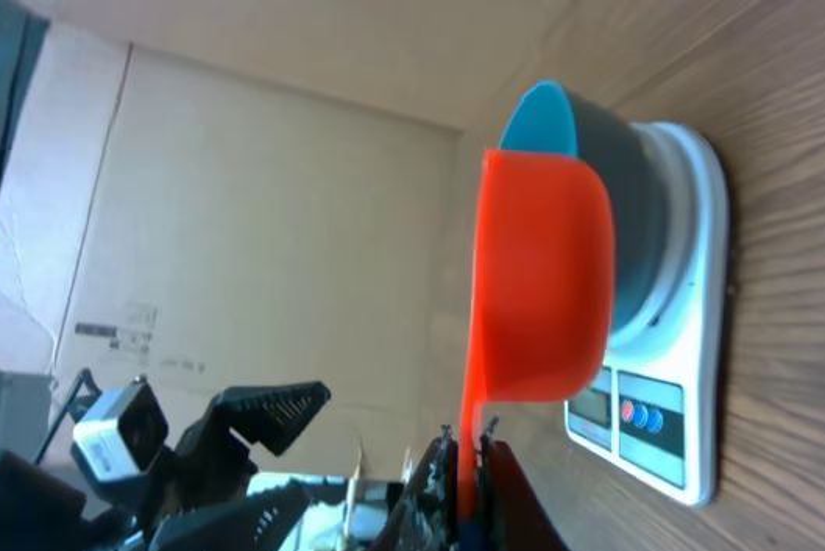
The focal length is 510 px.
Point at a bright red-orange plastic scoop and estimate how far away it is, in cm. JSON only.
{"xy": [543, 263], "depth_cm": 10.0}
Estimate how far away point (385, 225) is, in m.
1.077
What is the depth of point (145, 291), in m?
0.958
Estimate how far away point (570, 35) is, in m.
0.553
